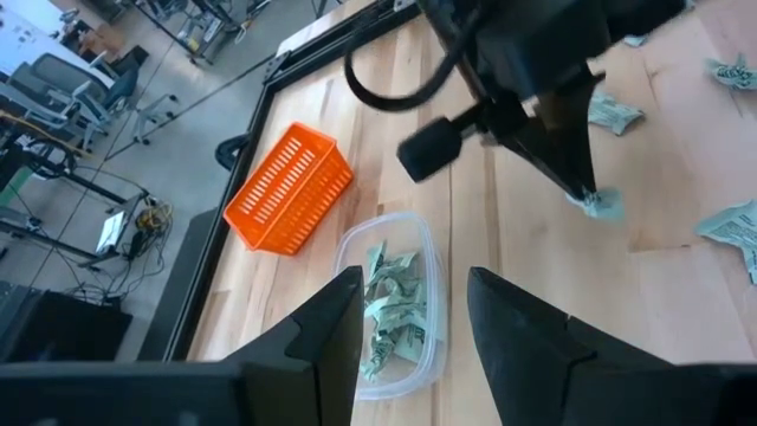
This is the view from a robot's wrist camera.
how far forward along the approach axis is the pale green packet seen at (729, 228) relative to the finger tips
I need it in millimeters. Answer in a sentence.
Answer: Projected onto the approach axis, the distance from the fingertips to the pale green packet seen at (729, 228) comes to 116 millimeters.
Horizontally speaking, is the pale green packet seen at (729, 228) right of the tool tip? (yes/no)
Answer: Yes.
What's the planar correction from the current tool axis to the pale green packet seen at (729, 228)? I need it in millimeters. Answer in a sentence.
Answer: To center the pale green packet seen at (729, 228) on the tool axis, the gripper moves 197 millimeters to the right and 29 millimeters down.
